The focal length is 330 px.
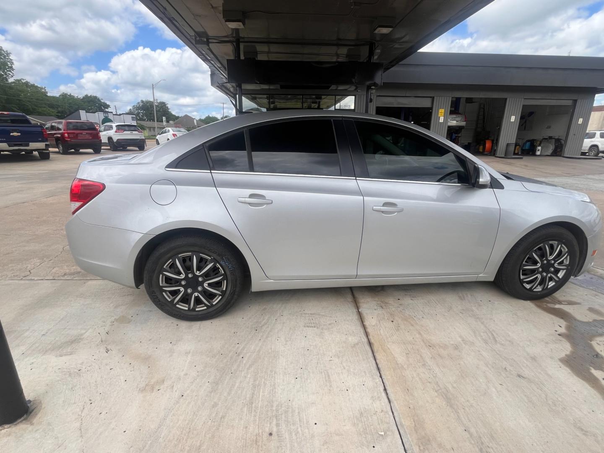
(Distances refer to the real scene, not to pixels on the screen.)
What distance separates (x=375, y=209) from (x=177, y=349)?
180 centimetres

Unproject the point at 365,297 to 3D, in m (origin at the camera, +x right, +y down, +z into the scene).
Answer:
(0.60, 0.67, 3.12)

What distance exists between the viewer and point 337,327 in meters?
2.65

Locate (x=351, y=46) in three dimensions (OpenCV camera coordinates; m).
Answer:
(0.77, -2.79, 5.16)

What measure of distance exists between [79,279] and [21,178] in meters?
9.15

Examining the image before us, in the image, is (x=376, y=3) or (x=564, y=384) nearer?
(x=564, y=384)

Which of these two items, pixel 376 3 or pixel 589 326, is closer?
pixel 589 326

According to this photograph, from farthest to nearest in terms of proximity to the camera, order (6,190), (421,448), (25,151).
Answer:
(25,151)
(6,190)
(421,448)

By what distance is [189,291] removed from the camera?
2.62 meters

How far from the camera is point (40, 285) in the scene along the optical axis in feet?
10.9

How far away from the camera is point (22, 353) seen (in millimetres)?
2320

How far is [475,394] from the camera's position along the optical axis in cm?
203

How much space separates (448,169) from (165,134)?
23.2m

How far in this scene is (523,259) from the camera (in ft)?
9.59

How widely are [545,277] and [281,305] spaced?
7.82 ft

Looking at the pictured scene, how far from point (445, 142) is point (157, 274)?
2.59m

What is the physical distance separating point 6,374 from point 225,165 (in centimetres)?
176

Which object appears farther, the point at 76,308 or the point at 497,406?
the point at 76,308

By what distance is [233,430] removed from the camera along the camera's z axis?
1794 millimetres

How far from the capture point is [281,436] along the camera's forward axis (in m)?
1.76

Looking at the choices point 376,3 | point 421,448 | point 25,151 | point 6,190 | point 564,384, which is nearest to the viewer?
point 421,448

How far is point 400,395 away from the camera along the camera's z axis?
202 centimetres

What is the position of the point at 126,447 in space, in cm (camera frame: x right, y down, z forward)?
(-89, 112, 168)
